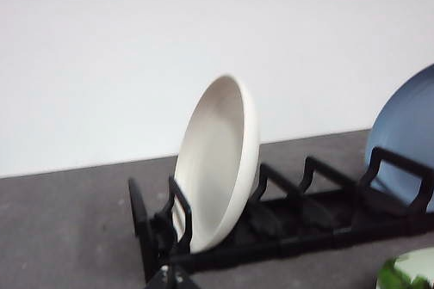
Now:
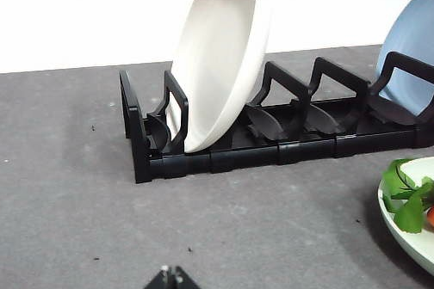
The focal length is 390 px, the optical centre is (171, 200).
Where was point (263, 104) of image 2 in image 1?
[261, 199]
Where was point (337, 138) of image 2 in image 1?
[333, 231]
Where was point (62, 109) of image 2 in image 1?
[76, 210]
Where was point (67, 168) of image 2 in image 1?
[81, 271]
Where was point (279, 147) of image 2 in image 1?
[279, 243]
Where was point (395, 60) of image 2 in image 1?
[381, 155]
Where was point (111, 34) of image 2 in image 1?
[120, 136]
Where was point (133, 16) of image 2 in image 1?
[139, 120]
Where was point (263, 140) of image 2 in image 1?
[264, 236]
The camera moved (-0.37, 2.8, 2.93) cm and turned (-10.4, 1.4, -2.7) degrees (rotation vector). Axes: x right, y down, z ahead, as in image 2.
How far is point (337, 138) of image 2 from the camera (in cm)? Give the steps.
Match in image 1: (333, 231)
Lens distortion: small
Corrected for the turn = (333, 231) rotated by (10.4, -1.4, 2.7) degrees = (322, 167)
Parallax in y = 167 - 138 = 29 px
Pixels from centre = 167 - 200 = -33 px
Depth = (focal length * move down - pixels from centre * move ahead) / parallax = (390 * 2.8 - (-33) * 2.93) / 29 = (1092 - (-96.69)) / 29 = 1188.69 / 29 = 41.0 cm
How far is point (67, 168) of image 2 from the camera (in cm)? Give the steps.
Match in image 1: (81, 271)
Lens distortion: small
Corrected for the turn = (81, 271) rotated by (10.4, -1.4, 2.7) degrees = (71, 195)
Parallax in y = 195 - 168 = 27 px
Pixels from centre = 195 - 200 = -5 px
Depth = (focal length * move down - pixels from centre * move ahead) / parallax = (390 * 2.8 - (-5) * 2.93) / 27 = (1092 - (-14.65)) / 27 = 1106.65 / 27 = 41.0 cm
